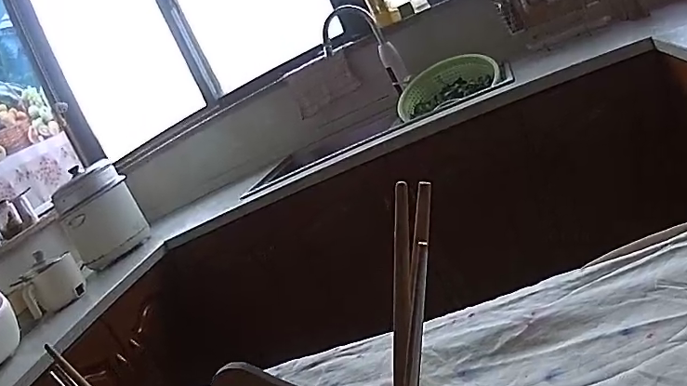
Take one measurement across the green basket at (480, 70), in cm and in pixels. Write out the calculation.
Real size ≈ 30.6 cm
Opposite edges: (398, 103), (497, 61)
Size in pixels = √((497 − 398)² + (103 − 61)²) = 108 px
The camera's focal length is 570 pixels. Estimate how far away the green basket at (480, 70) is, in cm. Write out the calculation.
Distance = focal length × real size / size in pixels = 570 × 30.6 / 108 = 161.5 cm
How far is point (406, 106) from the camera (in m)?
1.602
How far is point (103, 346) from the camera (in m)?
1.260
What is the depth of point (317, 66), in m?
1.853
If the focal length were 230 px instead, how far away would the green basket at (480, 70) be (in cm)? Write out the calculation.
Distance = focal length × real size / size in pixels = 230 × 30.6 / 108 = 65.2 cm
